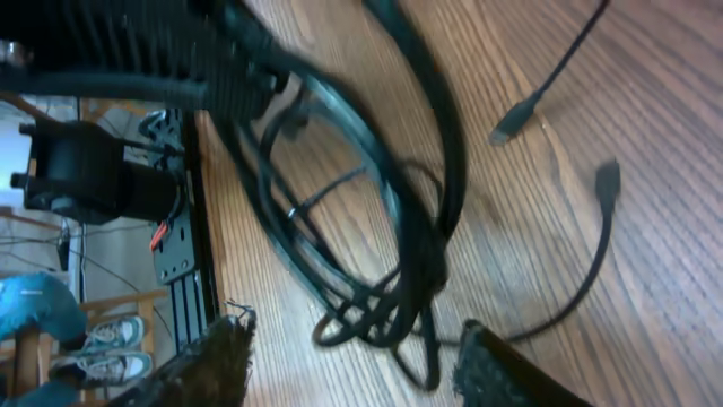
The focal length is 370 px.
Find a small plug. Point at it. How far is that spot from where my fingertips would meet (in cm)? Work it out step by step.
Where the fingertips would meet: at (358, 336), depth ≈ 9.5 cm
Small plug: at (513, 122), depth ≈ 28.3 cm
Ahead = object depth - fingertip depth = 28.3 - 9.5 = 18.8 cm
Right of the fingertips ≈ 12.0 cm
Down from the fingertips ≈ -9.6 cm
Straight-line distance = sqrt(ahead^2 + right^2 + down^2) = sqrt(18.8^2 + 12.0^2 + (-9.6)^2) = 24.3 cm
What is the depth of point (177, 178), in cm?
43.1
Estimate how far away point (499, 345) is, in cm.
7.7
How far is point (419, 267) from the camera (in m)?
0.08
